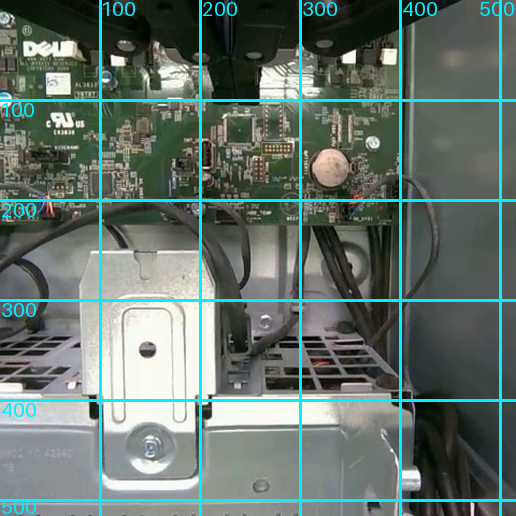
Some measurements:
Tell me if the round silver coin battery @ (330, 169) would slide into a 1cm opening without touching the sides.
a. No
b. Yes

a

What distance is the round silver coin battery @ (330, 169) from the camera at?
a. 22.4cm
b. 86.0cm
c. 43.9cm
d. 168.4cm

a

